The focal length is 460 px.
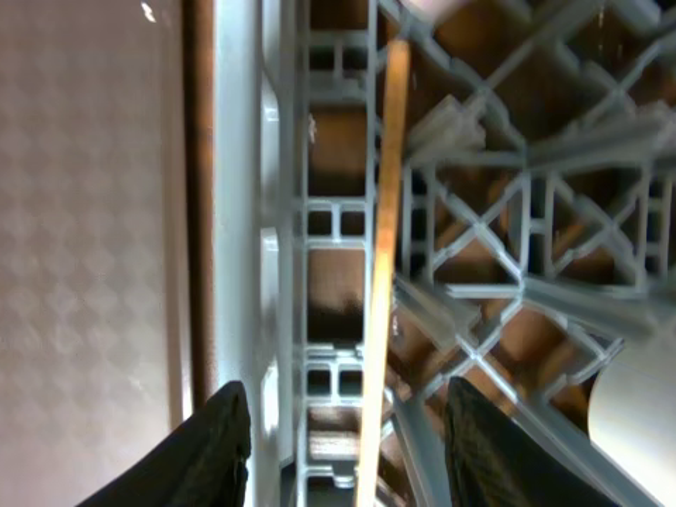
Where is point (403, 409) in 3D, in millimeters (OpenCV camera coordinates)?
(28, 67, 198)

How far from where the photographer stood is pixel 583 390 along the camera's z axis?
0.202 m

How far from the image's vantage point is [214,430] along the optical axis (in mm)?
70

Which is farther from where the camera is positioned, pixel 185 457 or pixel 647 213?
pixel 647 213

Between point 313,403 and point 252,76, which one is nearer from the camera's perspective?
point 252,76

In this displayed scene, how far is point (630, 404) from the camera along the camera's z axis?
6.76 inches

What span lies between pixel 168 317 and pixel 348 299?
0.081 metres

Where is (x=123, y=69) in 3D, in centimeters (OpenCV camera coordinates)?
(-9.3, -8.0, 19.7)

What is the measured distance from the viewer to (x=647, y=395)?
16.7 centimetres

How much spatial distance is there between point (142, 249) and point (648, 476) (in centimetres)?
21.6

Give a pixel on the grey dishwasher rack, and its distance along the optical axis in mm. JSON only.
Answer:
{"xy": [313, 224], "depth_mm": 192}

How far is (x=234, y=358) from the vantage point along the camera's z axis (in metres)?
0.108

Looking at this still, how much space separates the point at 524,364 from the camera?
0.208m

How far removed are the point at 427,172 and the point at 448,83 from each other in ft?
0.131

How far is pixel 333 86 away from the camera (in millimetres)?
187

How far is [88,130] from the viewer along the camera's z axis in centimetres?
19.8

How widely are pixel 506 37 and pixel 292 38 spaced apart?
0.097 metres

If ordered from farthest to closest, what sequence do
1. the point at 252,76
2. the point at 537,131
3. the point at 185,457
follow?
the point at 537,131 → the point at 252,76 → the point at 185,457
